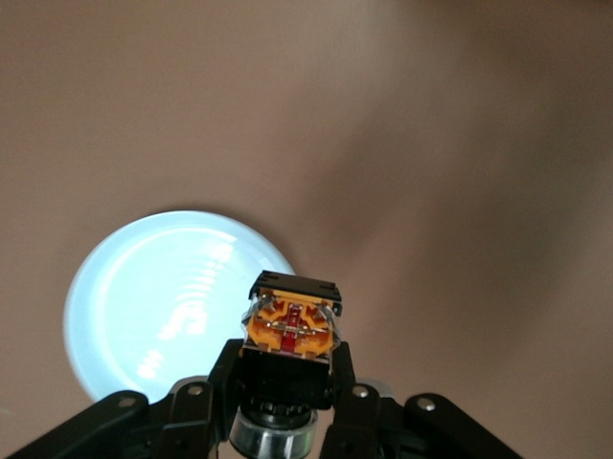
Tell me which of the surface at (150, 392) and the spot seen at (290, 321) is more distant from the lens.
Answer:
the surface at (150, 392)
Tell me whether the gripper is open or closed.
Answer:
The gripper's fingertips aren't clearly visible, so it's hard to tell whether it is open or closed.
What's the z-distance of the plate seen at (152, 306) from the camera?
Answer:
11.7 in
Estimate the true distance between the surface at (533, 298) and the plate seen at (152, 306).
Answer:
12.9 in
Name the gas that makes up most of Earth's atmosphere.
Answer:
Nitrogen makes up most of Earth's atmosphere.
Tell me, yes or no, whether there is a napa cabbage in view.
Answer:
No, there is no napa cabbage in view.
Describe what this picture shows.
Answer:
A black gripper mechanism with an orange and red part in the middle is seen over a plain brownish surface, with a round, pale blue plate-like object beside it and soft shadows to the right.
